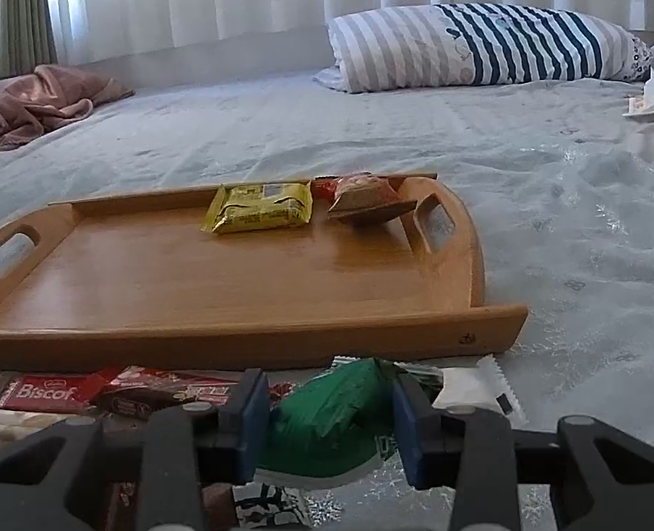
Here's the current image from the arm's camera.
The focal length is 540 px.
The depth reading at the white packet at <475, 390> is 22cm.
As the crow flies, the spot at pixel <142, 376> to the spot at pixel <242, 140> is 60cm.
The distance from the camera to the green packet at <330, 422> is 13cm.
